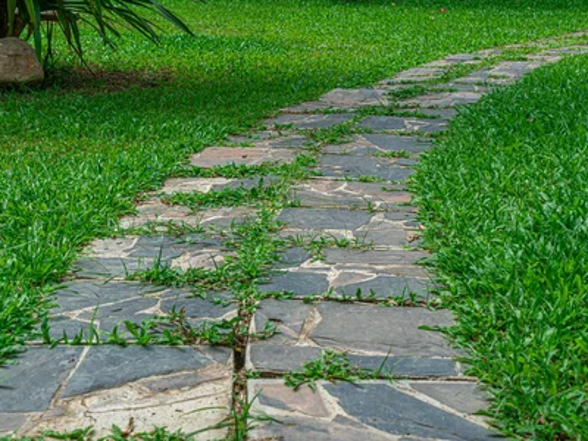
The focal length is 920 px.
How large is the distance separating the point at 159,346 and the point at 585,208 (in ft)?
6.00

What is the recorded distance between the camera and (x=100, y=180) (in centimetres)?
435

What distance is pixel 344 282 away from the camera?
124 inches

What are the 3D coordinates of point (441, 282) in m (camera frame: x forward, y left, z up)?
(3.13, -0.50, -0.21)

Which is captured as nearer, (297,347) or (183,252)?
(297,347)

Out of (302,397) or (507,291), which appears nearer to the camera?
(302,397)

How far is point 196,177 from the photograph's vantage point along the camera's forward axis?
4679mm

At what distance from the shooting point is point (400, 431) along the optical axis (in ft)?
7.07

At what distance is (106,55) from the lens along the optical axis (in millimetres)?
9864

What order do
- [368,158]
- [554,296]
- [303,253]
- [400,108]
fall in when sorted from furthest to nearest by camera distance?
[400,108] → [368,158] → [303,253] → [554,296]

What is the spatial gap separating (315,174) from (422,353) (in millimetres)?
2187

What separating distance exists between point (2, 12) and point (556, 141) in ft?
16.4

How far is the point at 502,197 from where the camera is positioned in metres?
3.97

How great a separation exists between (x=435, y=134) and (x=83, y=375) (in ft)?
12.1

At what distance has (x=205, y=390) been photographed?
2366 mm

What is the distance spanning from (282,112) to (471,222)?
3.11 metres

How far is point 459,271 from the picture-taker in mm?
3198

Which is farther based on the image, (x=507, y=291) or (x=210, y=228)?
(x=210, y=228)

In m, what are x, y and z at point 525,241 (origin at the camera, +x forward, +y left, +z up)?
(3.26, -0.83, -0.08)

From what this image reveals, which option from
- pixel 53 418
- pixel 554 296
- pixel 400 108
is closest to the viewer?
pixel 53 418

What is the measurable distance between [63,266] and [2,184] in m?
1.19

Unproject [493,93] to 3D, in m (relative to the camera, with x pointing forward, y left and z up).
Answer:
(6.88, -1.50, 0.96)

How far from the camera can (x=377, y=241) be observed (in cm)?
362
